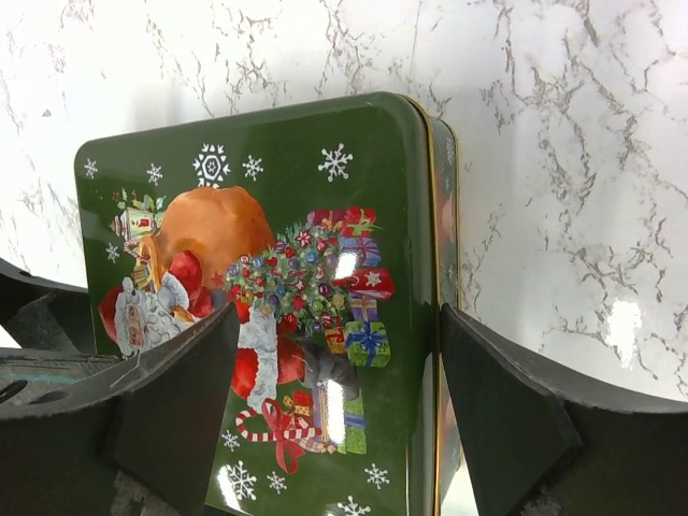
Operator: Check which of the point at 131,360 and the point at 426,335 is farther from the camera.
Robot: point at 426,335
Operator: I'm trying to tell which is farther from the camera, the point at 45,198 or the point at 118,176.
Robot: point at 45,198
Operator: Is the point at 439,345 out past 8 centimeters from the camera?
Robot: yes
